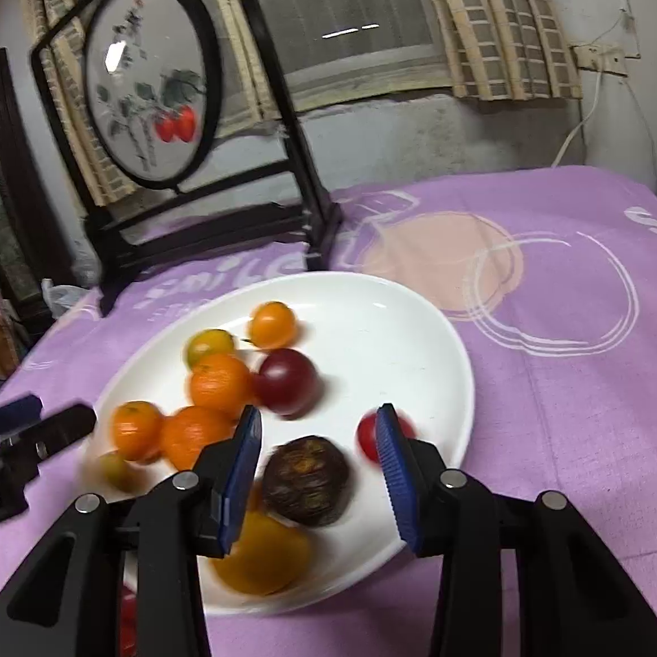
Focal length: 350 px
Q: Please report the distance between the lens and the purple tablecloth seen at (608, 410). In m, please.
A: 0.136
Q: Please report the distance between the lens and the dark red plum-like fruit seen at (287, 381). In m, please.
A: 0.190
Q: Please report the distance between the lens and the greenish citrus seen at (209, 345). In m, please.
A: 0.235
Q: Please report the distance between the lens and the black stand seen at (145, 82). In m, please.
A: 0.285
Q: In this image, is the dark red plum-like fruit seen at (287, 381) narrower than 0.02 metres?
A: no
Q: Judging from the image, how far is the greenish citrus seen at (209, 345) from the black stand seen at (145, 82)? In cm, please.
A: 32.0
